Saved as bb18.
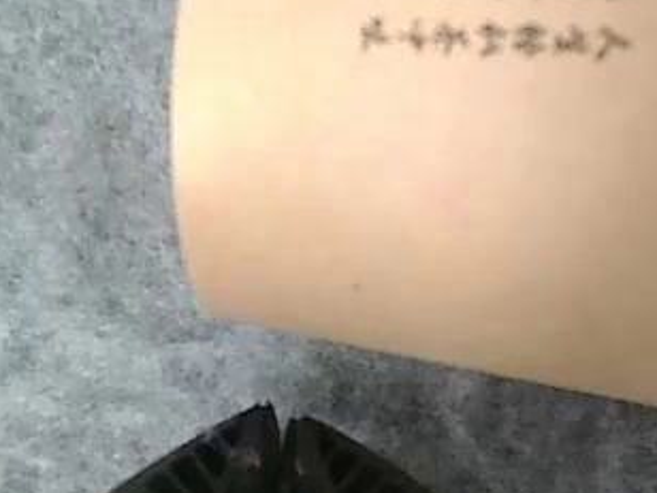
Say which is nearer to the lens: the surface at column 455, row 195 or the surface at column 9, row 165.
the surface at column 455, row 195
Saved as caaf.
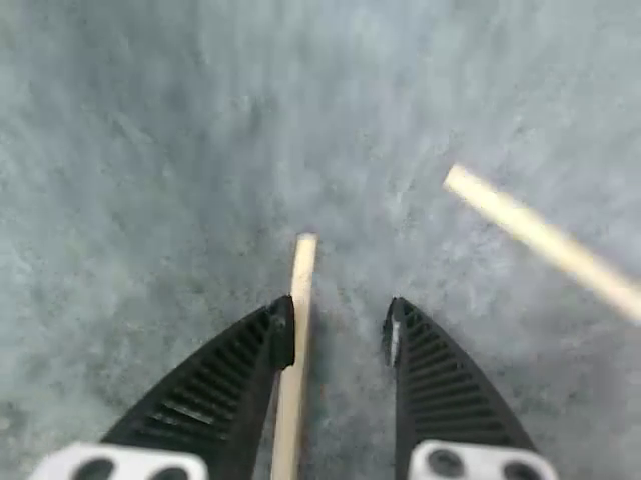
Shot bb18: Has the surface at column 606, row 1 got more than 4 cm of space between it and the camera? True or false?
true
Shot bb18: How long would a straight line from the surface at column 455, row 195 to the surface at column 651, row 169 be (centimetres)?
1.7 cm
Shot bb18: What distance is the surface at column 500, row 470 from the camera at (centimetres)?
13.5 cm
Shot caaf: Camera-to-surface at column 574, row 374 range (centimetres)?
13.4 cm
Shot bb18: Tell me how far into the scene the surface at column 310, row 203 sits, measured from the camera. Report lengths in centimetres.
9.4 cm
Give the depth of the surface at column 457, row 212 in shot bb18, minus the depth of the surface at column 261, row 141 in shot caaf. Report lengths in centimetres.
-5.3 cm
